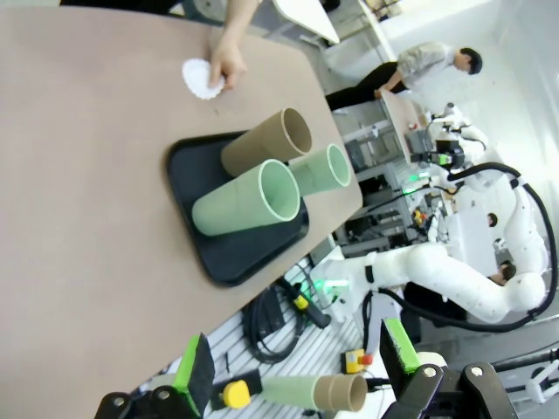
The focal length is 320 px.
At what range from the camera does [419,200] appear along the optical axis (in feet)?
7.388

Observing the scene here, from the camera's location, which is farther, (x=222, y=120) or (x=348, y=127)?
(x=348, y=127)

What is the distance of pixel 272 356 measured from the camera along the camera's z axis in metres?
0.752

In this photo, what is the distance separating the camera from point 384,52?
302.7 centimetres

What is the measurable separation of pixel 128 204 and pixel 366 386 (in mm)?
591

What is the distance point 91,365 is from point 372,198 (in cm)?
245.5

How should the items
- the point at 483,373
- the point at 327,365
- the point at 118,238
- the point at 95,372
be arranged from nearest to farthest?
the point at 483,373 → the point at 95,372 → the point at 118,238 → the point at 327,365

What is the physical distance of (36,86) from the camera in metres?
0.321

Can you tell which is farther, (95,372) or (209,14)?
(209,14)

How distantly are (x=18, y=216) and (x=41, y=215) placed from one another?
31 millimetres

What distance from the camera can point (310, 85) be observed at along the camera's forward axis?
100.2 cm

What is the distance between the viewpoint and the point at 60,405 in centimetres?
26.0

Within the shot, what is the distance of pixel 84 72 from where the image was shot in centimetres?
38.7

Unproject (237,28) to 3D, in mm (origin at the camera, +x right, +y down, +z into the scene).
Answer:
(-90, -399, 598)

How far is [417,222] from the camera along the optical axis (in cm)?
220.4

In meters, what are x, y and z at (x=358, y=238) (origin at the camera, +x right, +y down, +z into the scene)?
(0.688, 0.208, 2.710)

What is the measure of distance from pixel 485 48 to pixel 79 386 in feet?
15.600

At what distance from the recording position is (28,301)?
273mm

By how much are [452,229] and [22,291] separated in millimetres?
2552

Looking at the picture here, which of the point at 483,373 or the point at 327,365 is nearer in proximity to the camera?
the point at 483,373

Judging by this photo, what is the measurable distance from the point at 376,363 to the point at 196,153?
0.966 meters

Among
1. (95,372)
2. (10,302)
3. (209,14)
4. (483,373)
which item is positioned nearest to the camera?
(483,373)

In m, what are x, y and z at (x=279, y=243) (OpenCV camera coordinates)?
(0.001, 0.061, 0.663)
